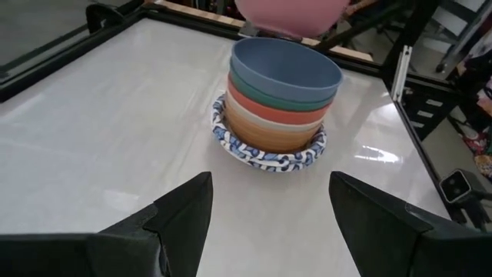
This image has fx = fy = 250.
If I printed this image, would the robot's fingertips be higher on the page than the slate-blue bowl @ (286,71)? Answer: Nope.
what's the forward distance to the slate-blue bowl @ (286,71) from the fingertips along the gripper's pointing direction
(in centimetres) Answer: 29.3 centimetres.
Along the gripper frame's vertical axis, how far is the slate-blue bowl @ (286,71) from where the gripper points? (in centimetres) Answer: Up: 2.6 centimetres.
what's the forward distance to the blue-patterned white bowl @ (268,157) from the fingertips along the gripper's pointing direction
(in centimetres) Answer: 20.7 centimetres.
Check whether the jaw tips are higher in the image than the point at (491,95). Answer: Nope.
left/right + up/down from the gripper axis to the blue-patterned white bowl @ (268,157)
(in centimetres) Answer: Right: 1.6 centimetres, down: 7.8 centimetres.
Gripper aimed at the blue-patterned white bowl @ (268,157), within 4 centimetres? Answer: Nope.
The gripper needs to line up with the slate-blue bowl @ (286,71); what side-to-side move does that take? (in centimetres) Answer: Right: 4.6 centimetres.
